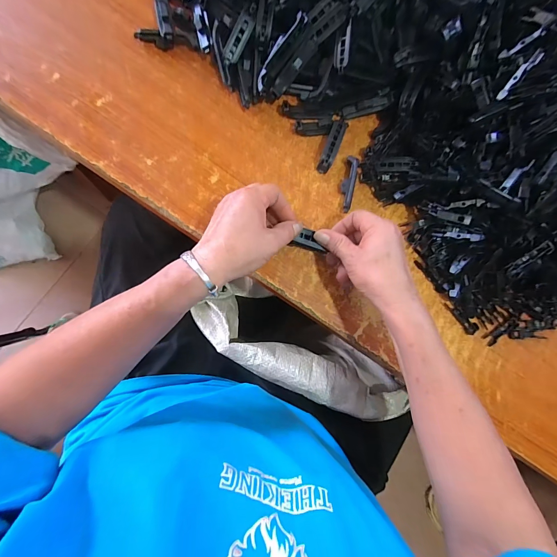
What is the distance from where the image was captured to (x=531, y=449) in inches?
15.55

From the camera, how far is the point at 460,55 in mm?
364

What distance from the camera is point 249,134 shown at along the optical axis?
391mm

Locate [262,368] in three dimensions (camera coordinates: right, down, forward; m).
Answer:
(-0.023, 0.129, 0.434)

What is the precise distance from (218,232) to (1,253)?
2.873 feet

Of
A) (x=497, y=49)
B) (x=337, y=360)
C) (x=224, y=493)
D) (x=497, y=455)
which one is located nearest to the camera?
(x=224, y=493)

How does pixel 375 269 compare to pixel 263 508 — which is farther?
pixel 375 269

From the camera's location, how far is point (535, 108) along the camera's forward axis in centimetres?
33.8

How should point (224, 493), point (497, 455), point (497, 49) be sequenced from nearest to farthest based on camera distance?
point (224, 493) → point (497, 455) → point (497, 49)

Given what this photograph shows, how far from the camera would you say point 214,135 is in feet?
1.258

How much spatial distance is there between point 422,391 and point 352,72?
0.392m

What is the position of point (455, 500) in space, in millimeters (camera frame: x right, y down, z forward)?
(155, 194, 265)

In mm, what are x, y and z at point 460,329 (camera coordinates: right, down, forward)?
(241, 67, 400)

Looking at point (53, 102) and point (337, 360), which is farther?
point (337, 360)

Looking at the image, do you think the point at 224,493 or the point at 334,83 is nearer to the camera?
the point at 224,493

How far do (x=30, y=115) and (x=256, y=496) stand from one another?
0.455 metres

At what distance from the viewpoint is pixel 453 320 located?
400mm

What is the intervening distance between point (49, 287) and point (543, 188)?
110.0 cm

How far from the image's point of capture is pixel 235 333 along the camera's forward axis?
0.481m

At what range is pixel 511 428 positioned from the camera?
39.3 centimetres

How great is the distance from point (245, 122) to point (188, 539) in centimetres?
41.6

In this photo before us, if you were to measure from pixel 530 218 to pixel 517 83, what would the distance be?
0.153 metres

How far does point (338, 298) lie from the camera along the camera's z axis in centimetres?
38.0
